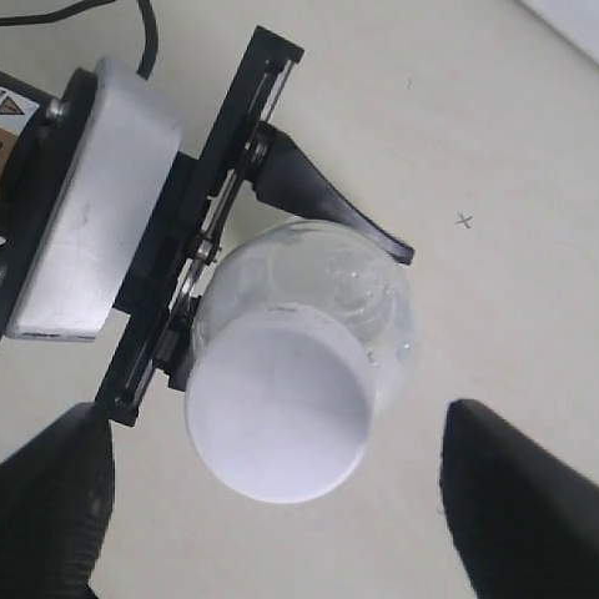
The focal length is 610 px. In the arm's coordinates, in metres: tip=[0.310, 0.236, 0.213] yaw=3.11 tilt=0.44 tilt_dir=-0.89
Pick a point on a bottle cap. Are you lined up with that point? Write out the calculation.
Bottle cap: at (277, 404)
Where the gripper would land: (288, 439)
Gap right in the image ~ -0.003 m
Gap up in the image ~ 0.007 m
Image right, in the arm's axes = (cos(yaw), sin(yaw)) = (cos(3.11), sin(3.11)) = (-1.000, 0.032)
Image up, in the arm's axes = (-sin(yaw), cos(yaw)) = (-0.032, -1.000)
Move = gap right * image right + gap up * image up = -0.003 * (-1.000, 0.032) + 0.007 * (-0.032, -1.000) = (0.003, -0.007) m
New position = tip + move = (0.310, 0.236) + (0.003, -0.007) = (0.313, 0.229) m
Distance to move = sqrt(0.003**2 + (-0.007)**2) = 0.008 m
Lined up (within 0.02 m)? 0.008 < 0.02, so yes
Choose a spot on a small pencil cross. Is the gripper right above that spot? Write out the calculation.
Small pencil cross: at (466, 222)
Where the gripper would land: (288, 439)
Gap right in the image ~ 0.038 m
Gap up in the image ~ 0.058 m
Image right, in the arm's axes = (cos(yaw), sin(yaw)) = (cos(3.11), sin(3.11)) = (-1.000, 0.032)
Image up, in the arm's axes = (-sin(yaw), cos(yaw)) = (-0.032, -1.000)
Move = gap right * image right + gap up * image up = 0.038 * (-1.000, 0.032) + 0.058 * (-0.032, -1.000) = (-0.040, -0.057) m
New position = tip + move = (0.310, 0.236) + (-0.040, -0.057) = (0.270, 0.179) m
Distance to move = sqrt((-0.040)**2 + (-0.057)**2) = 0.070 m
Lined up (within 0.02 m)? 0.070 >= 0.02, so no
